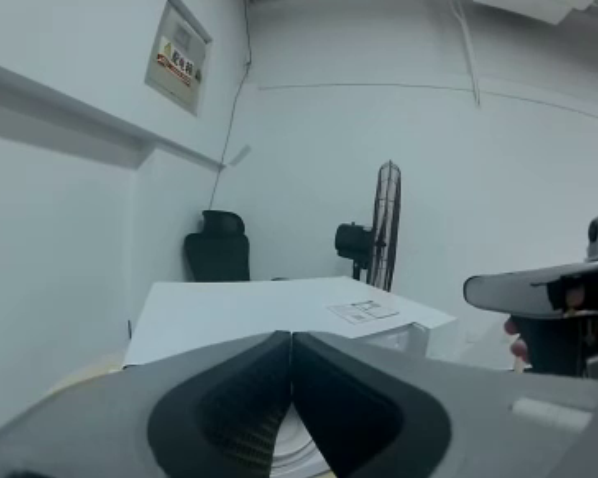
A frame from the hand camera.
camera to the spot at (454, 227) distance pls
Around 1.52 metres.

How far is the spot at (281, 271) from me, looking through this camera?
Around 1.71 metres.

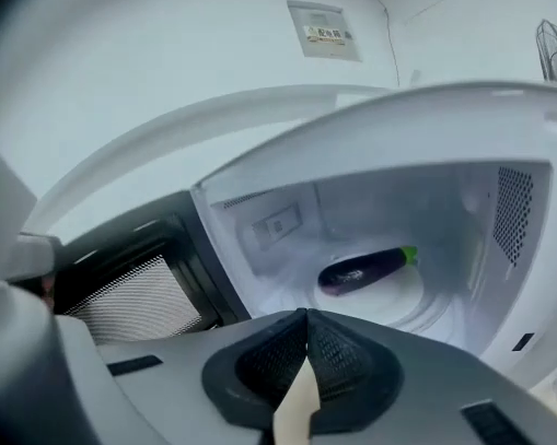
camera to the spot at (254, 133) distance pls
Around 0.94 metres.

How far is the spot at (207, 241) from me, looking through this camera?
Around 0.22 metres.

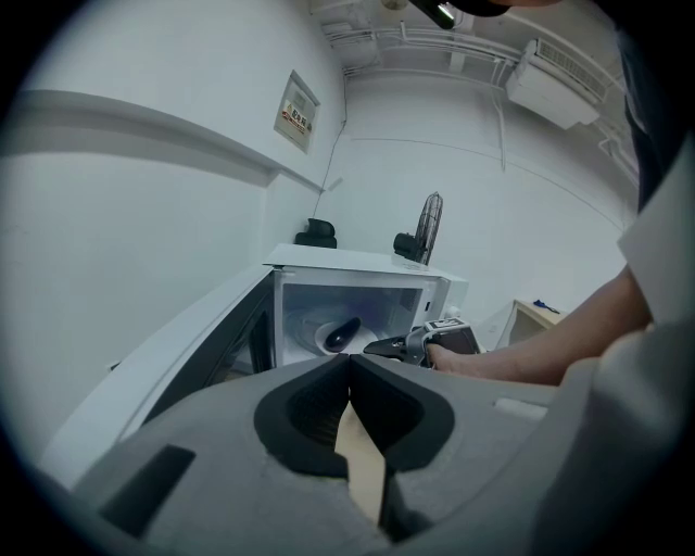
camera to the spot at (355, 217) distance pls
Around 1.64 metres.

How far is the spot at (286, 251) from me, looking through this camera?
Around 0.34 metres.

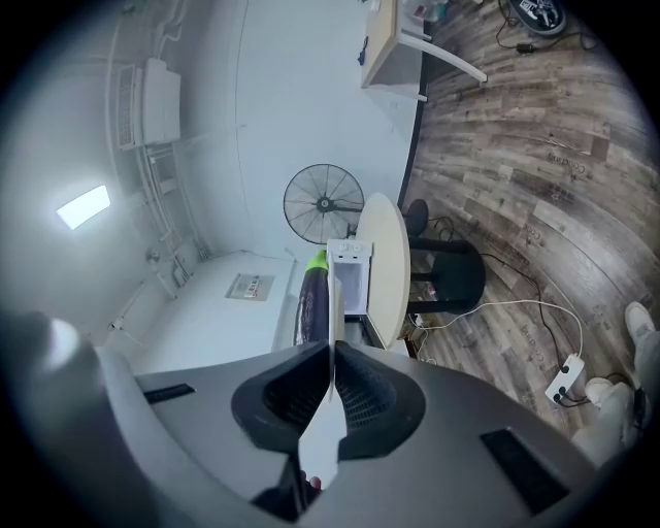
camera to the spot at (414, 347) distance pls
Around 1.45 metres.

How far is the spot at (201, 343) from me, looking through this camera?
Around 1.16 metres.

